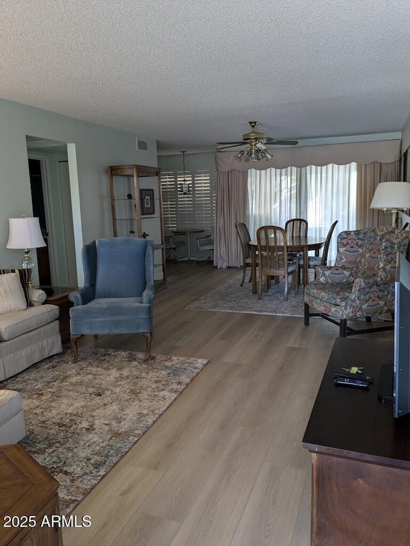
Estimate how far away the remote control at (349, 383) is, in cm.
170.5
